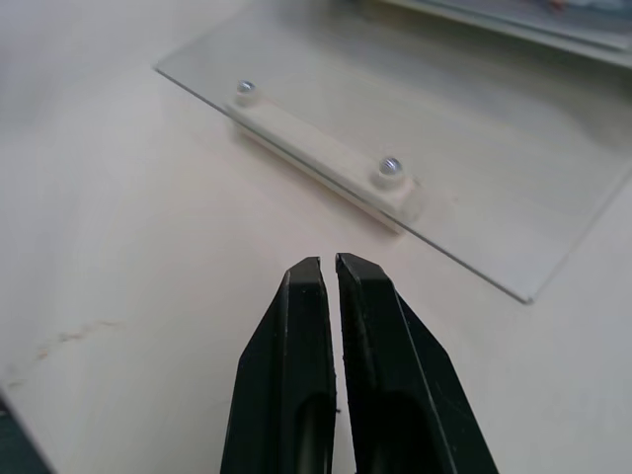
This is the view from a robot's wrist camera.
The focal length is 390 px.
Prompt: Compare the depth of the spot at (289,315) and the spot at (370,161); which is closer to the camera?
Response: the spot at (289,315)

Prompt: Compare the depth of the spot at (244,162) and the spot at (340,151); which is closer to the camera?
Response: the spot at (340,151)

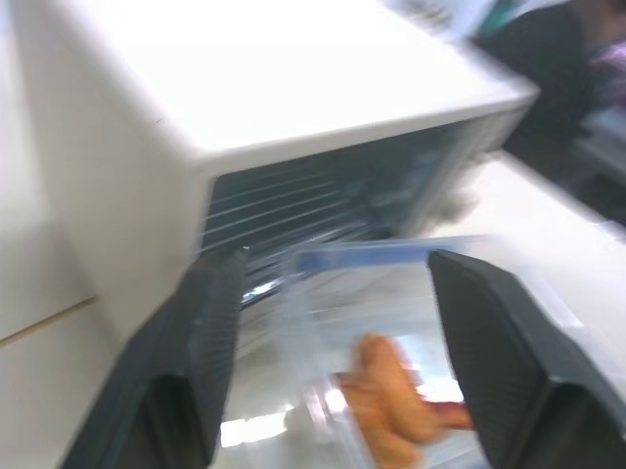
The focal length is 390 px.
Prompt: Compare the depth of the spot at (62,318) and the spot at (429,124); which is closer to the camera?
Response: the spot at (429,124)

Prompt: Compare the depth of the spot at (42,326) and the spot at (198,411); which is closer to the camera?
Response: the spot at (198,411)

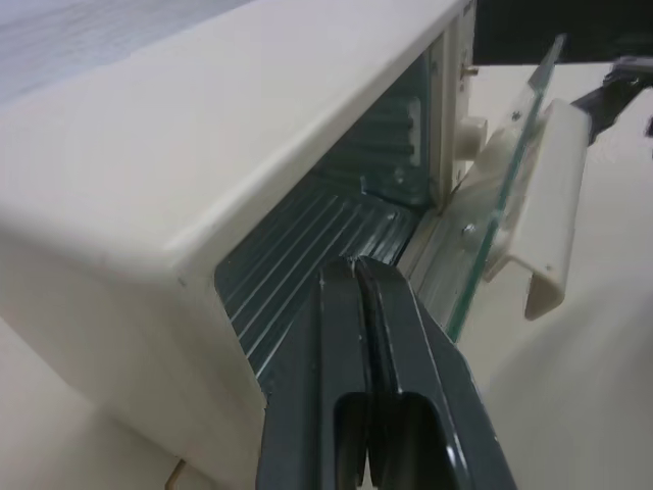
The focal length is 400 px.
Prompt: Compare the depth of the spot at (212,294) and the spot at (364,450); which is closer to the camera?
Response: the spot at (364,450)

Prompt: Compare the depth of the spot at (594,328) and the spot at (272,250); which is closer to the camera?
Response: the spot at (594,328)

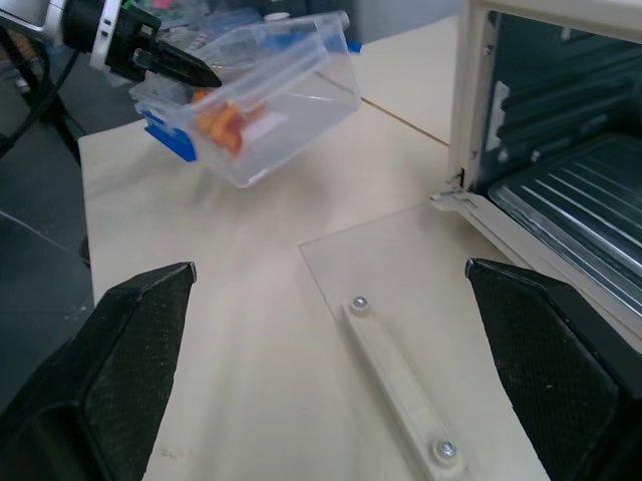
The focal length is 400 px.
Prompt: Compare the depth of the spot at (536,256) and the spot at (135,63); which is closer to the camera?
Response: the spot at (536,256)

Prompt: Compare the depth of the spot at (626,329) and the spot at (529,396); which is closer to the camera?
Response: the spot at (529,396)

